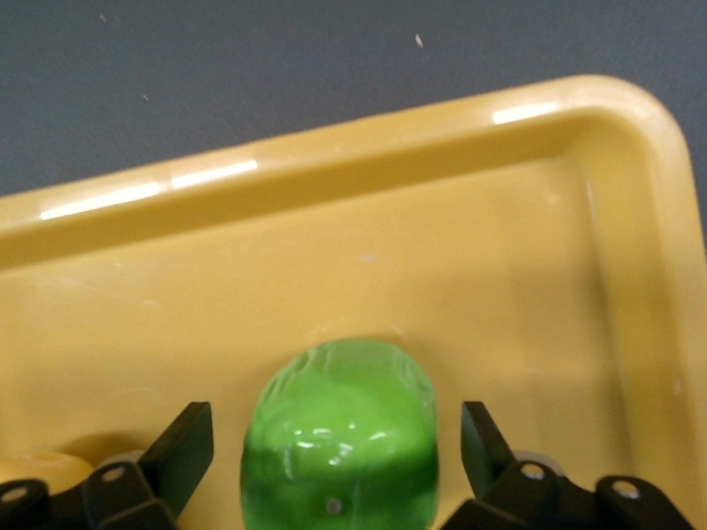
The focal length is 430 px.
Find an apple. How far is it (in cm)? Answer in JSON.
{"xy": [340, 425], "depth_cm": 12.6}
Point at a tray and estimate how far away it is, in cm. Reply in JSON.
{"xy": [331, 166], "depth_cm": 16.4}
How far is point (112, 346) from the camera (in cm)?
18.6
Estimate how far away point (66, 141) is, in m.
0.185
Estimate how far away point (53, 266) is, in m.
0.185
